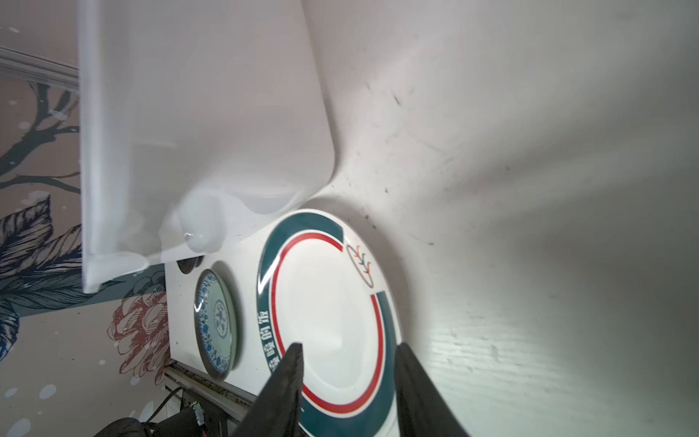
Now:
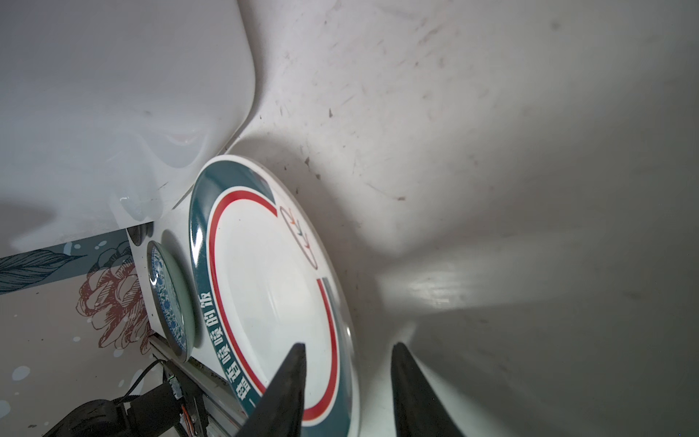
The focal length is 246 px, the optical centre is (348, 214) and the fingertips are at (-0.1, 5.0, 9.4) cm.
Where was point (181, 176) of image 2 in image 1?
[256, 220]
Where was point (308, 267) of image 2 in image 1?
[363, 286]
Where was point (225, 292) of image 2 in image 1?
[281, 311]
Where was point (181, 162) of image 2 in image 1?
[265, 210]
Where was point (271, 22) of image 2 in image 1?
[348, 132]
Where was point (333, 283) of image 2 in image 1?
[389, 295]
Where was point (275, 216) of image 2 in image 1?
[340, 251]
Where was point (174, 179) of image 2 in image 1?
[249, 222]
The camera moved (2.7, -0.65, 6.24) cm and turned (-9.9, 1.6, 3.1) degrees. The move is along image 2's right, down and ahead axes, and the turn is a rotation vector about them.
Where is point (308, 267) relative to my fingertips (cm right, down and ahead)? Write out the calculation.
Same point in image 1: (363, 286)
Lens distortion: small
With the camera's turn undone = (363, 286) rotated by (9.9, -1.6, -3.1) degrees = (358, 241)
Parallax in x = 358 - 308 = 50 px
Pixels from centre = 358 - 348 = 10 px
Depth = (focal length · move right - pixels from centre · move ahead) / parallax = (246 · 2.7 - 10 · 6.24) / 50 = (664.2 - 62.4) / 50 = 601.8 / 50 = 12.0 cm
Right of the camera ≈ -2.0 cm
Down from the camera ≈ 2.4 cm
Offset = (right, down, depth) - fingertips = (-2.0, 2.4, 12.0) - (-0.1, 5.0, 9.4) = (-1.9, -2.6, 2.6) cm
Between the fingers? no
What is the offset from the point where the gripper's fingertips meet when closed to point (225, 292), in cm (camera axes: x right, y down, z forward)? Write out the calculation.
Same point in image 1: (281, 311)
Lens distortion: small
With the camera's turn undone = (281, 311) rotated by (9.9, -1.6, -3.1) degrees = (281, 269)
Parallax in x = 281 - 225 = 56 px
Pixels from centre = 281 - 348 = -67 px
Depth = (focal length · move right - pixels from centre · move ahead) / parallax = (246 · 2.7 - (-67) · 6.24) / 56 = (664.2 - (-418.08)) / 56 = 1082.28 / 56 = 19.3 cm
Right of the camera ≈ -9.7 cm
Down from the camera ≈ 5.7 cm
Offset = (right, down, depth) - fingertips = (-9.7, 5.7, 19.3) - (-0.1, 5.0, 9.4) = (-9.6, 0.7, 9.9) cm
Between the fingers? no
